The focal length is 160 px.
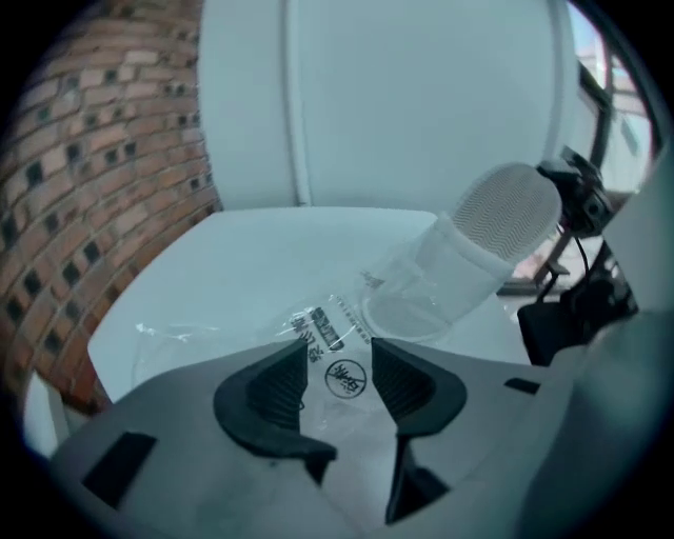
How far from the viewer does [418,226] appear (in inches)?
14.61

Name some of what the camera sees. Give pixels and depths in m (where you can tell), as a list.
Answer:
- white slipper (507, 216)
- clear bag (326, 326)
- white table (232, 275): 0.255 m

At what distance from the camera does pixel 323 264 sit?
0.878ft

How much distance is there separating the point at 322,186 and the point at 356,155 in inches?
6.08

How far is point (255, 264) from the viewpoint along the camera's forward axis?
0.275 m

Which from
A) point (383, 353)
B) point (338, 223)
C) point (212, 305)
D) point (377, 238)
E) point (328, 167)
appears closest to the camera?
point (383, 353)

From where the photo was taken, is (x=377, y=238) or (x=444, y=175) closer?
(x=377, y=238)

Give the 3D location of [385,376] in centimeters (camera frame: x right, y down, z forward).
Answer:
(2.7, 6.3, 7.7)

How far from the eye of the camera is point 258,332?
17.3 centimetres

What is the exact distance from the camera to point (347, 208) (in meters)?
0.467

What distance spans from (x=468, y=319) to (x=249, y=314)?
11.60 inches

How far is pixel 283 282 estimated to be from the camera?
0.238 m

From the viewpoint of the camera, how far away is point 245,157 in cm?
45.9

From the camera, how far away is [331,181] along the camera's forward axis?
0.502 meters

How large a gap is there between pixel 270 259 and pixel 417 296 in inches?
10.14

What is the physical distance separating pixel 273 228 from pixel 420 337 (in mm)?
386

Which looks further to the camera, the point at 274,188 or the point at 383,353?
the point at 274,188

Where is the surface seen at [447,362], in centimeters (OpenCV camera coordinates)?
(4.5, 4.1, 5.3)
